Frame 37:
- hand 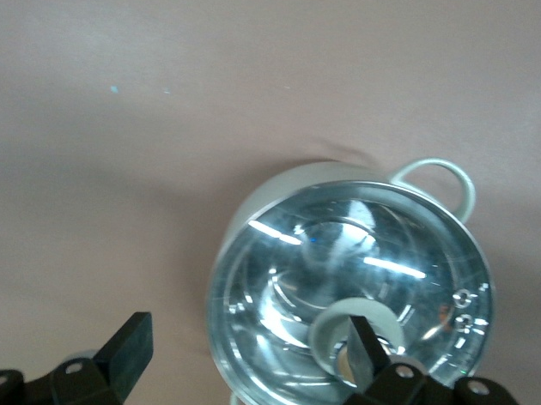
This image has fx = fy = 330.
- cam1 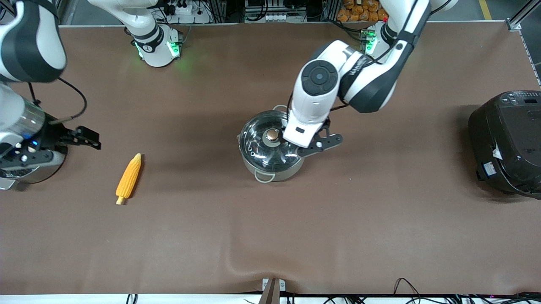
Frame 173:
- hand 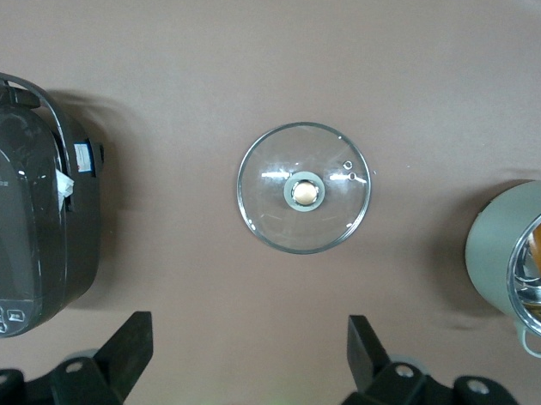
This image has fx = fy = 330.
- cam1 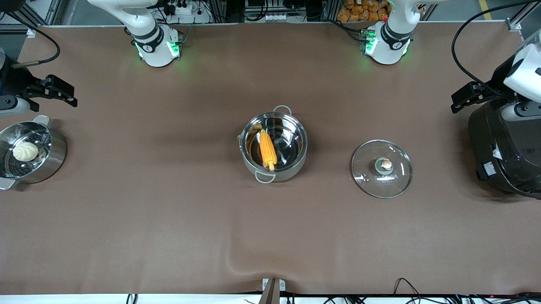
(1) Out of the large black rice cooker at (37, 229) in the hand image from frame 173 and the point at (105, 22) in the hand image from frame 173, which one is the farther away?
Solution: point at (105, 22) in the hand image from frame 173
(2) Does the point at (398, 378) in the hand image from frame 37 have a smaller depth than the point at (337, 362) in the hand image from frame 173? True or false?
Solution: true
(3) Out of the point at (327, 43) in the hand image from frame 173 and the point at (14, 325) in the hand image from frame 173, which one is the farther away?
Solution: point at (327, 43) in the hand image from frame 173
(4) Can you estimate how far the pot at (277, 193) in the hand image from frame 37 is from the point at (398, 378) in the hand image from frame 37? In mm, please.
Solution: 184
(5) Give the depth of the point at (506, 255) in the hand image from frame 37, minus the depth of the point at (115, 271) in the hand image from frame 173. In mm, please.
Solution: -246
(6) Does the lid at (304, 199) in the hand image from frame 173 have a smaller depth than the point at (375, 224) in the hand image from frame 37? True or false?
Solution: false
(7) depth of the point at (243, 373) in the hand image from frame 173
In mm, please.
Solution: 675
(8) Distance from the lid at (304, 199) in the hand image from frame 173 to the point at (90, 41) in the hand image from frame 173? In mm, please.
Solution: 463
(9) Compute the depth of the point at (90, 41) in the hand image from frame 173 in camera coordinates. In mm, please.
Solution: 580
